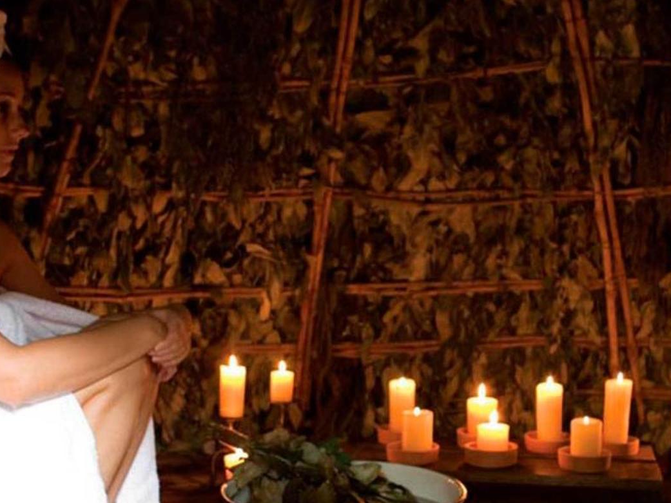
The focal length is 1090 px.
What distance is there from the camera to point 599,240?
3.63 metres

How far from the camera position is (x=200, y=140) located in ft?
11.3

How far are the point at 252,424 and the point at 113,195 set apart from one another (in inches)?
35.0

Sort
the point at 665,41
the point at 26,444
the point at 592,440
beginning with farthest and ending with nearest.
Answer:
1. the point at 665,41
2. the point at 592,440
3. the point at 26,444

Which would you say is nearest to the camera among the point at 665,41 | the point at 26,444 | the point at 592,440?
the point at 26,444

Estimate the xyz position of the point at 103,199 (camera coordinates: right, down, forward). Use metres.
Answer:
(-0.74, -0.17, 3.50)

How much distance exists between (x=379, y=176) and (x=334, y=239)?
26 cm

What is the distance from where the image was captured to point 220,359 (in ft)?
11.9

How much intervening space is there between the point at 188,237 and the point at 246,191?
0.88ft

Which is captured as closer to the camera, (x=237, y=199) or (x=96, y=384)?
(x=96, y=384)

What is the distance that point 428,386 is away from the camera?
3.76 metres

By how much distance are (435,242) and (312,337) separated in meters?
0.55

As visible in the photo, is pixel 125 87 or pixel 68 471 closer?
pixel 68 471

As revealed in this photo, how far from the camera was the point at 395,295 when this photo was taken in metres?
3.73

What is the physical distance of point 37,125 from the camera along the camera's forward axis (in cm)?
334

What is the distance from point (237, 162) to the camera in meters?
3.47

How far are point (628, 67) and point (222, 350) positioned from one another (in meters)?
1.60

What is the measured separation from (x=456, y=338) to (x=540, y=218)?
1.63 feet

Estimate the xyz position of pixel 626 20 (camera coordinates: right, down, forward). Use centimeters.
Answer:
(91, -72, 341)

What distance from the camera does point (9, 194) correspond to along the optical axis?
3260mm

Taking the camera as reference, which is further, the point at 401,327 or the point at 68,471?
the point at 401,327

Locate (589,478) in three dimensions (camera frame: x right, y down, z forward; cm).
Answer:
(63, 57, 270)

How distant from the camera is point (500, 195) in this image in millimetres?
3655
